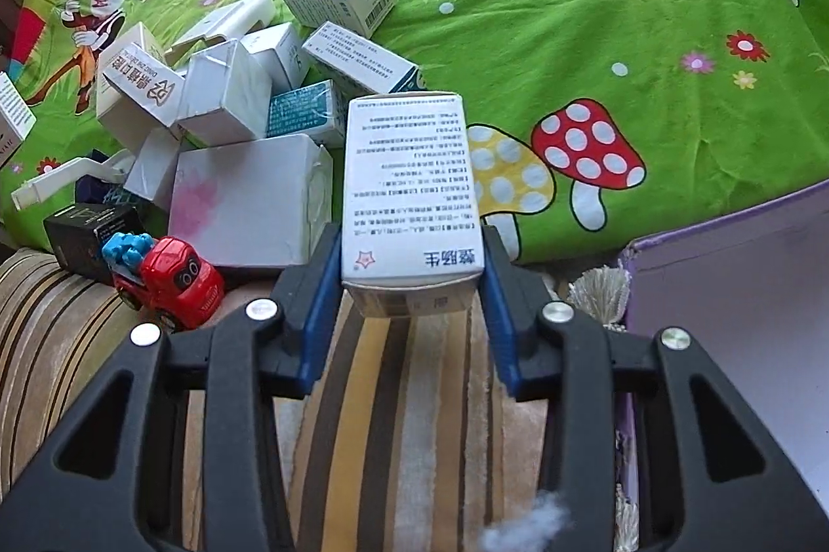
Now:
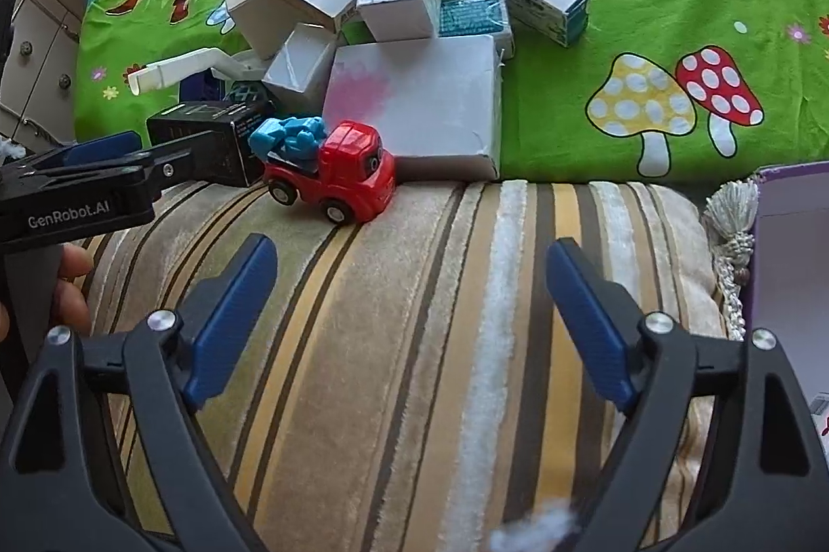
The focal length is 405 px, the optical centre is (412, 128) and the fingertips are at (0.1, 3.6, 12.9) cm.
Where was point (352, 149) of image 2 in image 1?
[163, 267]
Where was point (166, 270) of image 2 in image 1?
[54, 372]
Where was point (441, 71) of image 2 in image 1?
[259, 177]
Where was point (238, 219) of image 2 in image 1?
[105, 325]
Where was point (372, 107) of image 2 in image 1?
[206, 215]
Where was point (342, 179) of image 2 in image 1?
[162, 293]
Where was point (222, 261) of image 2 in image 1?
[88, 371]
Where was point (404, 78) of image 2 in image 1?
[229, 186]
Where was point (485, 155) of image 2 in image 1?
[294, 265]
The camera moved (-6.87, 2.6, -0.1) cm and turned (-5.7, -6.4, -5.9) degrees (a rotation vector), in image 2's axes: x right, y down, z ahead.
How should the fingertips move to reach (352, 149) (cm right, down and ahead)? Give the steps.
Same point in image 1: (163, 267)
Lens distortion: too large to triangulate
Estimated depth ~ 15.5 cm
Right of the camera = (x - centre x) * depth / focal length = (352 - 412) * 15.5 / 405 = -2.3 cm
Down from the camera = (y - centre y) * depth / focal length = (149 - 128) * 15.5 / 405 = 0.8 cm
From the fingertips = (right, down, depth) - fingertips = (-2.3, 0.8, 15.5) - (0.1, 3.6, 12.9) = (-2.4, -2.8, 2.6) cm
If I closed now, would that point be between the fingertips? no
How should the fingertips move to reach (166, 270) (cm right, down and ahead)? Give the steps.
Same point in image 1: (54, 372)
Lens distortion: too large to triangulate
Estimated depth ~ 15.4 cm
Right of the camera ~ -11.5 cm
Down from the camera ~ 6.6 cm
From the fingertips = (right, down, depth) - fingertips = (-11.5, 6.6, 15.4) - (0.1, 3.6, 12.9) = (-11.6, 3.0, 2.5) cm
If I closed now, would that point be between the fingertips? no
